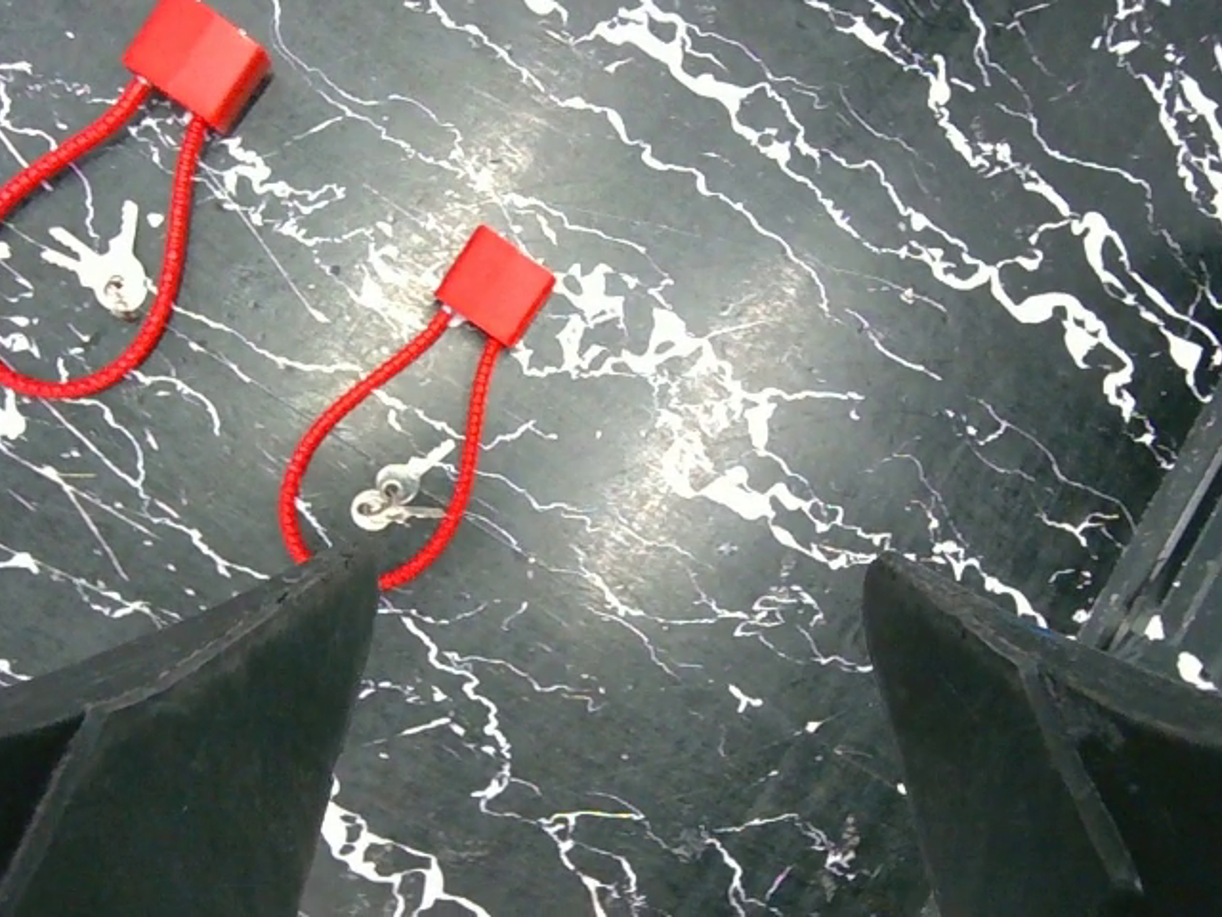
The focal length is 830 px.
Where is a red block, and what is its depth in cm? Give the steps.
Pixel: (495, 285)
Opposite edges: (457, 260), (535, 313)
Size in pixels = √((535 − 457)² + (313 − 260)²) = 94 px
Physical size ≈ 3.2 cm
Distance from the camera = focal length × physical size ÷ size in pixels = 830 × 3.2 ÷ 94 = 28.3 cm
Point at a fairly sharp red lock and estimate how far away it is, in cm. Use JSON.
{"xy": [191, 58], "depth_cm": 26.1}
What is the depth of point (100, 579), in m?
0.28
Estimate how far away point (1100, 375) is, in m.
0.38
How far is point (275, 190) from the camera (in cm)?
28.8
